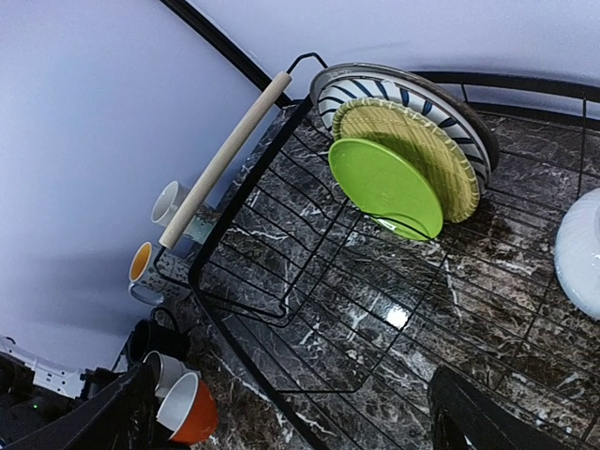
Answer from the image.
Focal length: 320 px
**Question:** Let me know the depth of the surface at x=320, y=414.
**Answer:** Around 13.1 in.

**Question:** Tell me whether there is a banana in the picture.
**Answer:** No, there is no banana in view.

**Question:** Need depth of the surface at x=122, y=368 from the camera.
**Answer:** Around 26.8 in.

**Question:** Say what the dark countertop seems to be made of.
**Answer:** Polished stone, possibly marble

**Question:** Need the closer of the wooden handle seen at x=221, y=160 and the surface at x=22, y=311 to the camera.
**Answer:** The wooden handle seen at x=221, y=160.

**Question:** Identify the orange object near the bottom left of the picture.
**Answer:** It is a cup that is orange outside and white inside.

